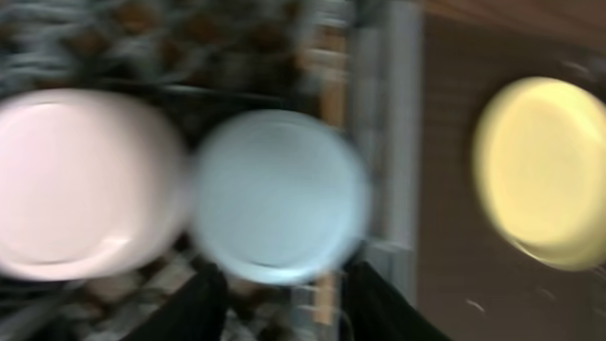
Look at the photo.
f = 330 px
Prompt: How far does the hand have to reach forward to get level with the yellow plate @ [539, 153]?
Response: The yellow plate @ [539, 153] is 0.248 meters ahead.

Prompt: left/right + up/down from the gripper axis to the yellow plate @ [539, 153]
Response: Shift 0.274 meters to the right and 0.073 meters down.

